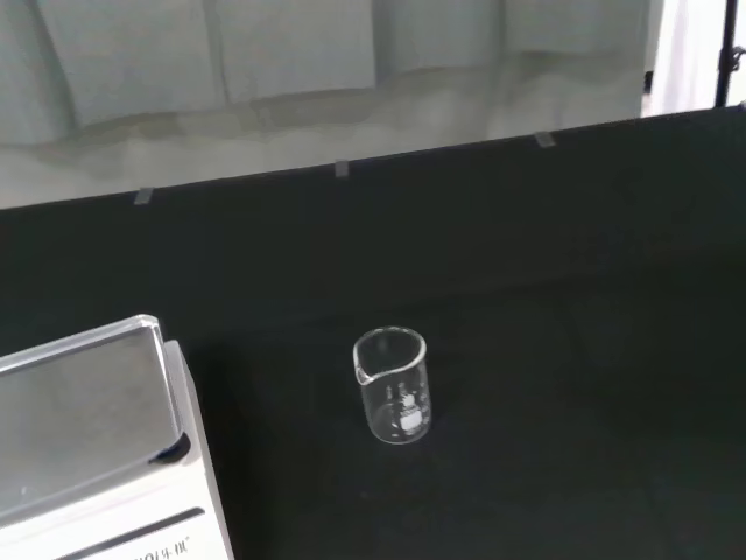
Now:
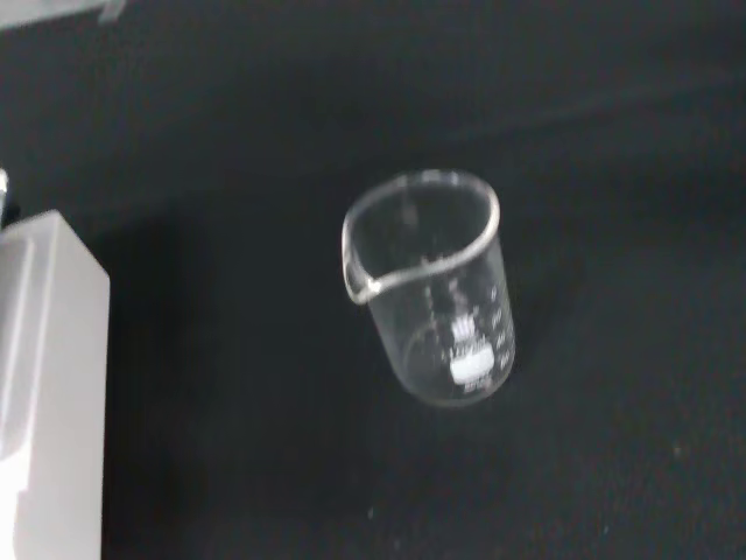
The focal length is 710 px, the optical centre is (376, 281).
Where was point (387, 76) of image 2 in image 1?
[352, 263]
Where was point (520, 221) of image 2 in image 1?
[432, 352]
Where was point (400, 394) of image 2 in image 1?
[372, 438]
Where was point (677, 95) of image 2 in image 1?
[514, 289]
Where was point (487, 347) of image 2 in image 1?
[418, 411]
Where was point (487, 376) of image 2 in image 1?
[418, 427]
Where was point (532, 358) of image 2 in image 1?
[438, 421]
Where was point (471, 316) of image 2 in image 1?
[412, 394]
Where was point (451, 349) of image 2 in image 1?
[401, 411]
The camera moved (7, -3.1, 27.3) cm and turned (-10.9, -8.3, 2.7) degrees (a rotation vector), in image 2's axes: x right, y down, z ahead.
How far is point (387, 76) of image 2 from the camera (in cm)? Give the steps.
Same point in image 1: (352, 263)
Lens distortion: small
Corrected for the turn = (352, 263) rotated by (10.9, 8.3, -2.7) degrees = (452, 124)
Disparity in x = 452 - 387 = 65 px
Pixels from centre = 452 - 376 = 76 px
Depth = (focal length * move right - pixels from centre * move ahead) / disparity = (710 * 7 - 76 * 27.3) / 65 = (4970 - 2074.8) / 65 = 2895.2 / 65 = 44.5 cm
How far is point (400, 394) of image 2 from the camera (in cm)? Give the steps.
Same point in image 1: (372, 438)
Lens distortion: small
Corrected for the turn = (372, 438) rotated by (10.9, 8.3, -2.7) degrees = (479, 299)
Disparity in y = 299 - 394 = -95 px
Pixels from centre = 299 - 281 = 18 px
Depth = (focal length * move down - pixels from centre * move ahead) / disparity = (710 * (-3.1) - 18 * 27.3) / (-95) = (-2201 - 491.4) / (-95) = -2692.4 / (-95) = 28.3 cm
